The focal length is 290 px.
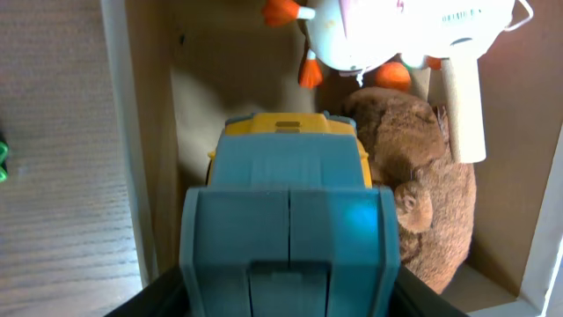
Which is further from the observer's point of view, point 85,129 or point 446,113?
point 85,129

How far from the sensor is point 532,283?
144 mm

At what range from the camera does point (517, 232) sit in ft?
0.49

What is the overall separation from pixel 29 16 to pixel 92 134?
0.209ft

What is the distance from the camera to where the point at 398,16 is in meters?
0.13

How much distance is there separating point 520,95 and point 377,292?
0.14 m

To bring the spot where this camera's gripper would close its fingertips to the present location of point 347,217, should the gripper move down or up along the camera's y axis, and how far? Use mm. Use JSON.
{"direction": "up", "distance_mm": 20}

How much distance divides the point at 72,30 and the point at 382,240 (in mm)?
180

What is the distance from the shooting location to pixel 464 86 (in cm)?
13.2

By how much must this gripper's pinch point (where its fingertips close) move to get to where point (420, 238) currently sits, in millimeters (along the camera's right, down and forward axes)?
(61, 1, 29)

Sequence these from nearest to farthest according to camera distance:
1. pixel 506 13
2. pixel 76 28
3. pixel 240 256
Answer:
pixel 240 256, pixel 506 13, pixel 76 28

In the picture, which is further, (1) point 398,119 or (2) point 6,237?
(2) point 6,237

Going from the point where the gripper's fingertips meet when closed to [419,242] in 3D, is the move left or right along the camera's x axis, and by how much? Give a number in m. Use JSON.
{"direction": "right", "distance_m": 0.060}

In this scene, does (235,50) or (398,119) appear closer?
(398,119)

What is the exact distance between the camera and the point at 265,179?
0.235ft

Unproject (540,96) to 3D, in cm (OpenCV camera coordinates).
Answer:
(12.3, -3.0, 13.5)

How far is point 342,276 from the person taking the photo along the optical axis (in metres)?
0.06

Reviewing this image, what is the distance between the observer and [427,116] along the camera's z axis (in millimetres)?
138

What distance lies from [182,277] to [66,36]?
15.2cm

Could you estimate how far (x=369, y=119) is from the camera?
0.14 m

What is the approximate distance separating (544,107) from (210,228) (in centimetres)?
16.2

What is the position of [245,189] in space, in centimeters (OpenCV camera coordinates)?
(-0.9, 0.7, 6.7)

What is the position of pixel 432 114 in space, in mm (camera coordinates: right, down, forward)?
(73, -22, 140)

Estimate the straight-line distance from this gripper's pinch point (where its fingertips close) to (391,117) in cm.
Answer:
8.7

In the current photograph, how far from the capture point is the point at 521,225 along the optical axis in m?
0.15

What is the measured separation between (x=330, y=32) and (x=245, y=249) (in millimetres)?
117

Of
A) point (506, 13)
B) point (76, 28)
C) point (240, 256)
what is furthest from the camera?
point (76, 28)
